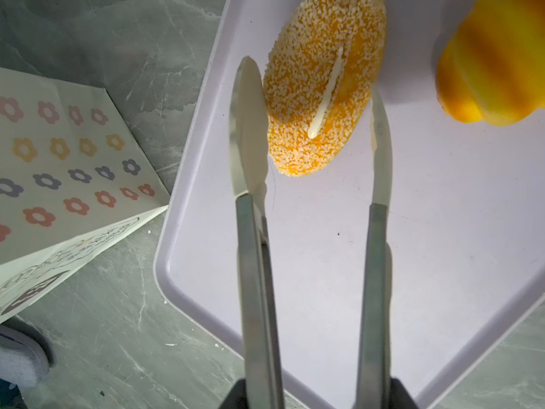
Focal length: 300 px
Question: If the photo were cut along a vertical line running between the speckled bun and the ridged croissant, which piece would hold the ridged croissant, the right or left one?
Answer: right

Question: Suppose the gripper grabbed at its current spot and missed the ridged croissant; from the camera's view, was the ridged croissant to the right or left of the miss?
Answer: right

